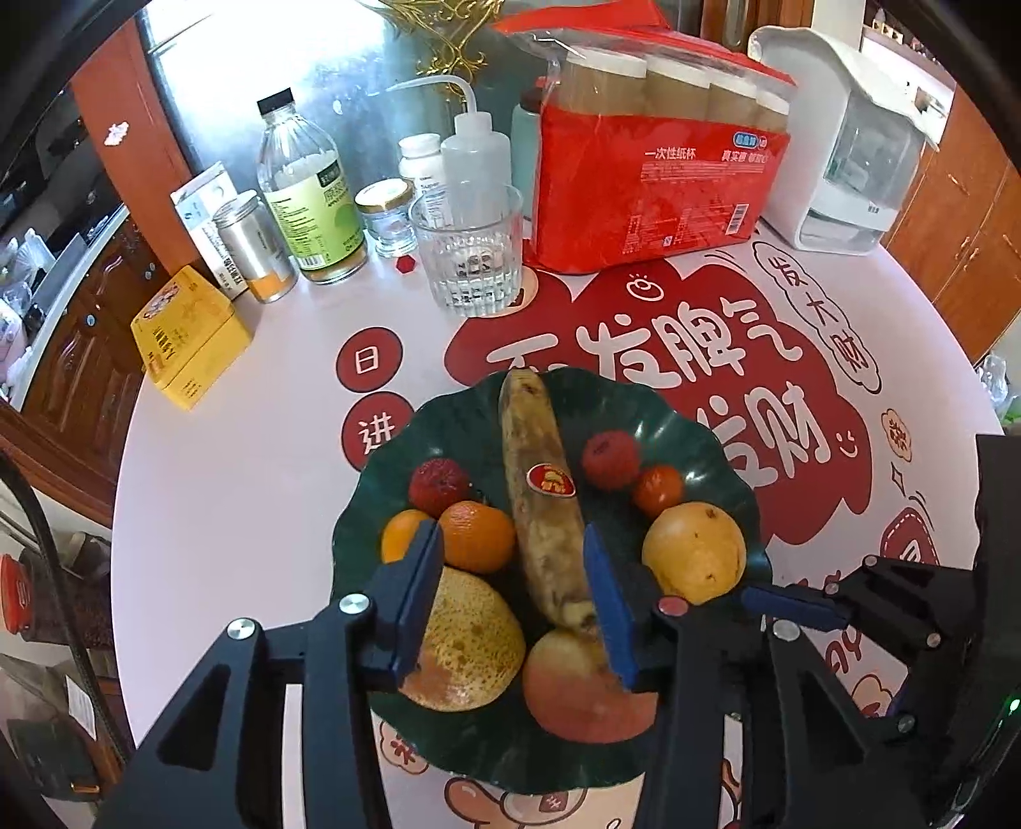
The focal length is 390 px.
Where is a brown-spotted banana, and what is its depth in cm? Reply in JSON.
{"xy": [543, 498], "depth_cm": 18.7}
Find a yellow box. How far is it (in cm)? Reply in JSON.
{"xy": [189, 335], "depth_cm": 25.5}
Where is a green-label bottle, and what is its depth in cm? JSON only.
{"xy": [310, 198], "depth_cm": 24.9}
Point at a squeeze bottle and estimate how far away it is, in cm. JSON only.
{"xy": [476, 154], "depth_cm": 26.7}
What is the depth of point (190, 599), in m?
0.198
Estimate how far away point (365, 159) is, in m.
0.314
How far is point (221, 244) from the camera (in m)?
0.292
